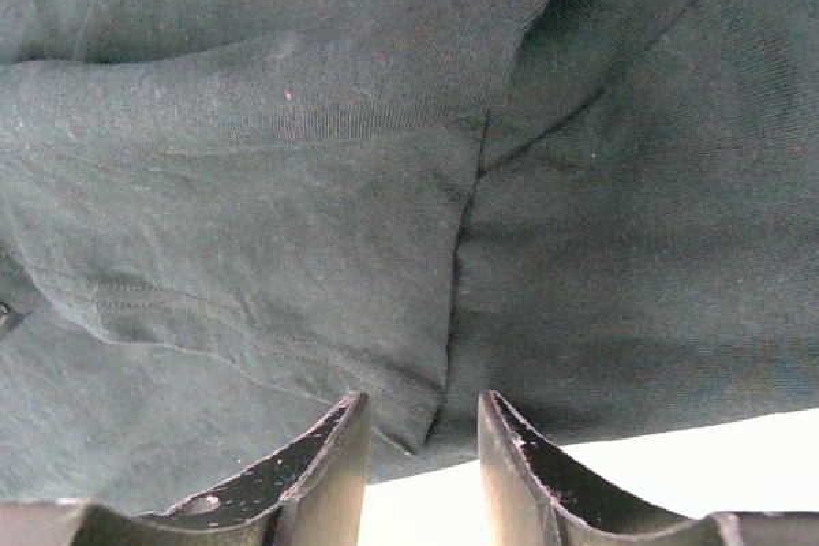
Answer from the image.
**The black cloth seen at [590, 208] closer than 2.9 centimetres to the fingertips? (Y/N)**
N

